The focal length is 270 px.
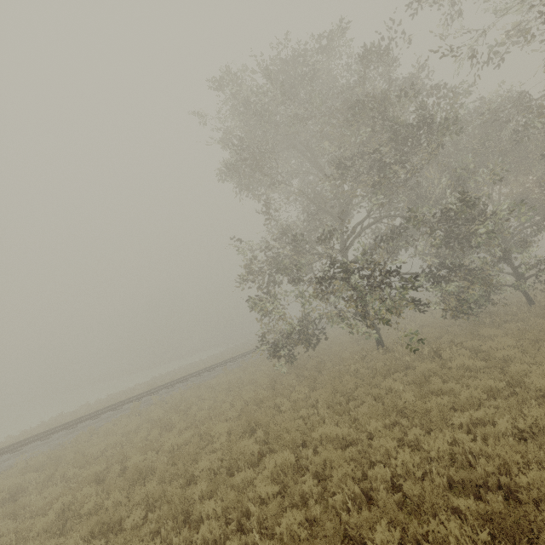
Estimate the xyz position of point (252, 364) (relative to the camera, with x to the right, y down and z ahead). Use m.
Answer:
(-1.58, 7.21, 21.47)

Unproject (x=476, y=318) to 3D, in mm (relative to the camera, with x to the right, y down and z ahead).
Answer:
(10168, 2314, 13586)

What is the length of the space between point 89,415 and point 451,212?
79.5 ft

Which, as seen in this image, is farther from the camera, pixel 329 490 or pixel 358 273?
pixel 358 273

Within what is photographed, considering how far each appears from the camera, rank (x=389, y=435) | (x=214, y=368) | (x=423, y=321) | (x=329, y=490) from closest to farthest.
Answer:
(x=329, y=490) → (x=389, y=435) → (x=423, y=321) → (x=214, y=368)

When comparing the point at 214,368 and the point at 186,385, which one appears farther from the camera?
the point at 214,368

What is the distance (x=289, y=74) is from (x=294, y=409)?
49.9 feet

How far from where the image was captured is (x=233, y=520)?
18.1ft

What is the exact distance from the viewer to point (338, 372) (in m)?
12.8

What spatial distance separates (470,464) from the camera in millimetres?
5410

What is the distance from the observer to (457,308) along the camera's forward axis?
40.3 feet

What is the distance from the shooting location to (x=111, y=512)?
6230 millimetres

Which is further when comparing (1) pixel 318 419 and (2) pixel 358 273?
(2) pixel 358 273

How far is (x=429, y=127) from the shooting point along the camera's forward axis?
958 centimetres

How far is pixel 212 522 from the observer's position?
526 centimetres

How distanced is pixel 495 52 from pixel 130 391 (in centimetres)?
3315

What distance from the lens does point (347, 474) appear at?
5559mm

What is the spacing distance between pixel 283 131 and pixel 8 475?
19649mm

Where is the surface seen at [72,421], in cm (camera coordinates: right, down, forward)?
(-1290, 966, 1761)

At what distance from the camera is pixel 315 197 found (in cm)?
1681

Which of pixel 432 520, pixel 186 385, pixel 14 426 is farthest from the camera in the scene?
pixel 14 426
